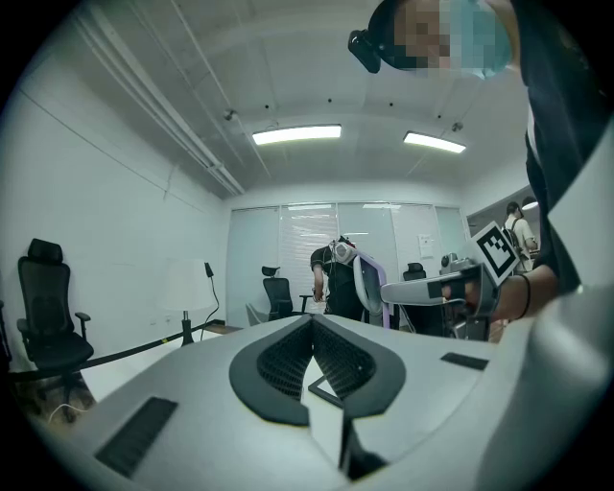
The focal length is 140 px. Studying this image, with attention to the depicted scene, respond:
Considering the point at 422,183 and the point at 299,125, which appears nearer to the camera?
the point at 299,125

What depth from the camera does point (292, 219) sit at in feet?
9.049

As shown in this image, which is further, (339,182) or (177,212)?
(339,182)

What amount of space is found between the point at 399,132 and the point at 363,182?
1273mm

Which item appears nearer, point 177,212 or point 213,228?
point 177,212

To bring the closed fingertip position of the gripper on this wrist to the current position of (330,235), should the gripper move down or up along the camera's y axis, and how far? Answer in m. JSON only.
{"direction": "up", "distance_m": 0.217}

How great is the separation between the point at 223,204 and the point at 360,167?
10.439ft

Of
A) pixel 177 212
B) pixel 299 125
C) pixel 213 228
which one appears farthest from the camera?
pixel 213 228

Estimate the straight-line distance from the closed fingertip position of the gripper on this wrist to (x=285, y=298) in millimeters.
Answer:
2236

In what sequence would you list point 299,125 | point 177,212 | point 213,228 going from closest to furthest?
point 177,212
point 299,125
point 213,228

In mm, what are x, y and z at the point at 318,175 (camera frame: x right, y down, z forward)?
(191, -1451, 2891)

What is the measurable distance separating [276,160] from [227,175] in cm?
127.7

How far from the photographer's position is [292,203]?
2.807 metres

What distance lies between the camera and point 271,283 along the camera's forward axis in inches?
83.57

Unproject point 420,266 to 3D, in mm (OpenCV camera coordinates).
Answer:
(2029, 398, 2238)

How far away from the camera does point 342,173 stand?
2859 millimetres

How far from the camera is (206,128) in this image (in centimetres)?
189.7

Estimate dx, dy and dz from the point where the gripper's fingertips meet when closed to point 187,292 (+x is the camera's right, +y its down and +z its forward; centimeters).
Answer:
(-40.7, 10.4, 27.1)

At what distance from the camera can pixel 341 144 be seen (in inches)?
104.33

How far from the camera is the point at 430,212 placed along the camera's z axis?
2535 mm

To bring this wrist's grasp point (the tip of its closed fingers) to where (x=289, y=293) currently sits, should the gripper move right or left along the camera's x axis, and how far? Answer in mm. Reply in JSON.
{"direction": "left", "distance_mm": 330}

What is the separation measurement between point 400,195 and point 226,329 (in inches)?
170.89

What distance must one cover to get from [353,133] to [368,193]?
1.232 meters

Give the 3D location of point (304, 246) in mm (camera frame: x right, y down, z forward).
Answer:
(-80, 48, 2630)

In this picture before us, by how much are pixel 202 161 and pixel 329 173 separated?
2382mm

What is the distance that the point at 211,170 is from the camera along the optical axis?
2014 mm

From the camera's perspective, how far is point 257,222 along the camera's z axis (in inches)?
110.67
